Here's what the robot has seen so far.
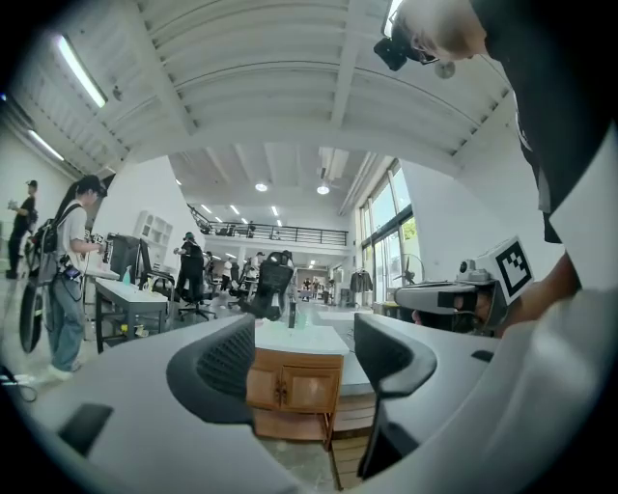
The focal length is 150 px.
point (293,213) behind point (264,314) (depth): 620 cm
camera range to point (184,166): 524 cm
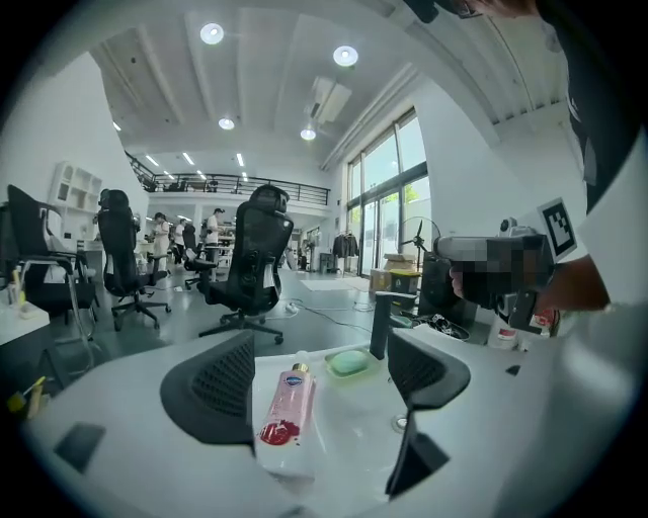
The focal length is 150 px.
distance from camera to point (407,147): 319 cm
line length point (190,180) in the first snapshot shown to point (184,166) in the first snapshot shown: 112 cm
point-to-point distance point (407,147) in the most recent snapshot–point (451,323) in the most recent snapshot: 412 cm
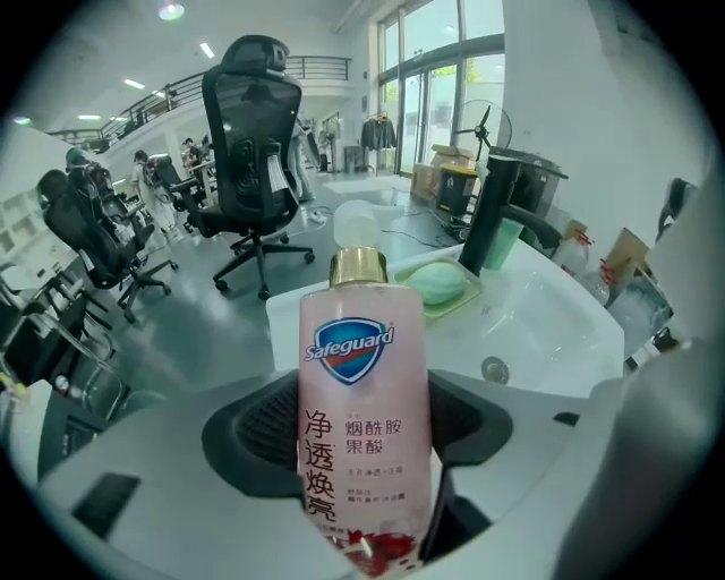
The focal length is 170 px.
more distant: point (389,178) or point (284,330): point (389,178)
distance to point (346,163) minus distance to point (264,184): 413 cm
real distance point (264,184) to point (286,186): 13 cm
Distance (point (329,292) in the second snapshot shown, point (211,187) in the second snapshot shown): 602 cm
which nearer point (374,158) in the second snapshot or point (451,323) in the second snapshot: point (451,323) in the second snapshot
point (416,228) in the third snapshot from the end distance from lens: 274 cm
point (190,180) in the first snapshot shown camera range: 623 cm
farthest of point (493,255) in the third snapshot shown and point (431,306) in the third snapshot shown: point (493,255) in the third snapshot shown
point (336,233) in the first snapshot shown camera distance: 760 cm
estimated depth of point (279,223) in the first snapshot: 804 cm
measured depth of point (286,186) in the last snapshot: 74 cm
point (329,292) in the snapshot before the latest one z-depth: 302 cm
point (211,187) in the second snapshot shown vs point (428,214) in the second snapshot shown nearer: point (428,214) in the second snapshot shown
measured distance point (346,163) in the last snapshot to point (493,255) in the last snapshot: 599 cm
